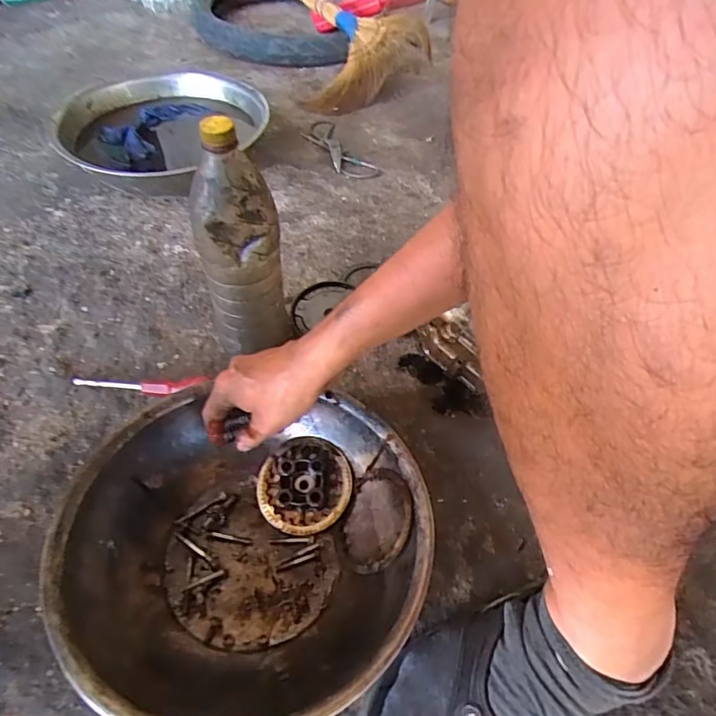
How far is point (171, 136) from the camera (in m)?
0.885
